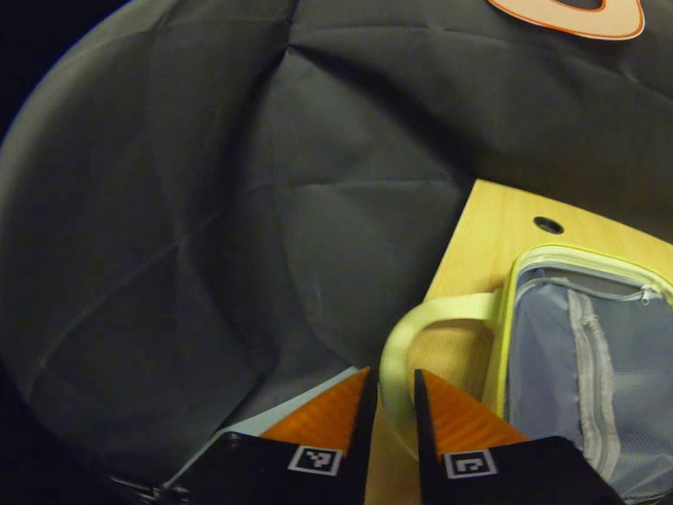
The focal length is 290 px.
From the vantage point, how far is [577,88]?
0.894 ft

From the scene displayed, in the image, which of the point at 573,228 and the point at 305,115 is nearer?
the point at 573,228

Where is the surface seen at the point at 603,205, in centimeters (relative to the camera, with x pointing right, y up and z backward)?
(54.1, 12.1, -38.6)

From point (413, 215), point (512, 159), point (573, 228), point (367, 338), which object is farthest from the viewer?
point (367, 338)

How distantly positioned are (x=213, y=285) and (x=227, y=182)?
0.201m

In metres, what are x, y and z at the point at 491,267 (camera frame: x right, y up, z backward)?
(0.178, -0.019, -0.293)

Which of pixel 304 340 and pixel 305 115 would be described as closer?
pixel 305 115

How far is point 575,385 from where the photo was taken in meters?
0.141

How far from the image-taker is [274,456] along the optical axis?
6.5cm

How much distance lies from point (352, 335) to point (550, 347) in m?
0.612

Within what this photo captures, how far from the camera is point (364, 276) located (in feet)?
2.199

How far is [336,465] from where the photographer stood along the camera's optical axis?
2.42 inches

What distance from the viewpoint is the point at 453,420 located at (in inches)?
3.39

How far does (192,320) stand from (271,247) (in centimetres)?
22.6

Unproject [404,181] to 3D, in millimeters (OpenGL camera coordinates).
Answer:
(142, 178, -586)

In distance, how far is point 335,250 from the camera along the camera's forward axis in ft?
2.079

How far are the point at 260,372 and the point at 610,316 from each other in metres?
0.715

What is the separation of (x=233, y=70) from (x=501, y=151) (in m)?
0.521

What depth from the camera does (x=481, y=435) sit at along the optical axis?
0.236 feet

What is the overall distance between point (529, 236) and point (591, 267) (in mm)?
138

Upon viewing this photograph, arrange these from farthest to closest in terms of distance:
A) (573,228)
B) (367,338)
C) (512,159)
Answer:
(367,338) → (512,159) → (573,228)

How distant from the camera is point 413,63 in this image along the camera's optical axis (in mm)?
409

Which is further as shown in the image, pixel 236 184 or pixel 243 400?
pixel 243 400
